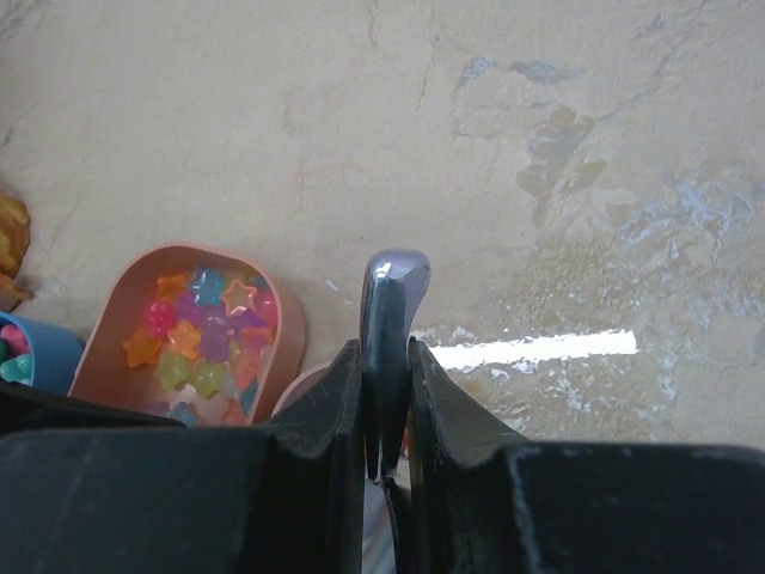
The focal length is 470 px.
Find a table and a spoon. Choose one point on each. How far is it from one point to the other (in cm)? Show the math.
Table: pixel (538, 120), depth ≈ 27.3 cm
Spoon: pixel (391, 299), depth ≈ 11.1 cm
Difference in the image plane ≈ 13.4 cm
Depth difference = 27.3 − 11.1 = 16.2 cm
Straight-line distance = √(difference in the image plane² + depth difference²) = √(13.4² + 16.2²) = 21.0 cm
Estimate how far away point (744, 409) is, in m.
0.218
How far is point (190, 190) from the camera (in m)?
0.305
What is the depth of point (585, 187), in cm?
25.9
